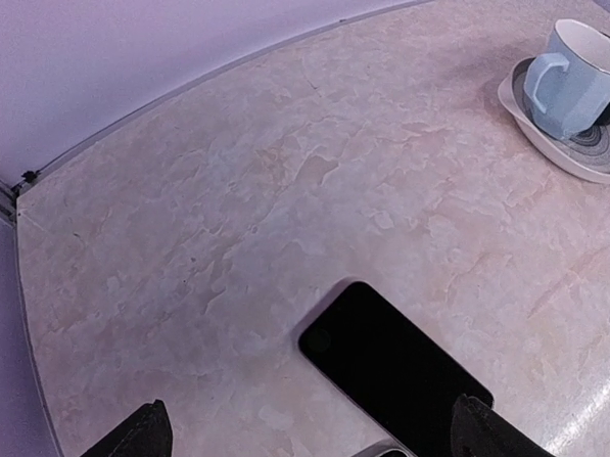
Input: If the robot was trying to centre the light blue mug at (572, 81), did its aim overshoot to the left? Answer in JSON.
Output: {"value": "yes"}
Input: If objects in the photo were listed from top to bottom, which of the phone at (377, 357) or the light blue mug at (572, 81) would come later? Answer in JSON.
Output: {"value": "the phone"}
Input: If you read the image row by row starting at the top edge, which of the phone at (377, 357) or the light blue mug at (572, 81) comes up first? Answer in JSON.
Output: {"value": "the light blue mug"}
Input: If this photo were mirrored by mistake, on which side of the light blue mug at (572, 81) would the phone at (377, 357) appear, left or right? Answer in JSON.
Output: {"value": "right"}
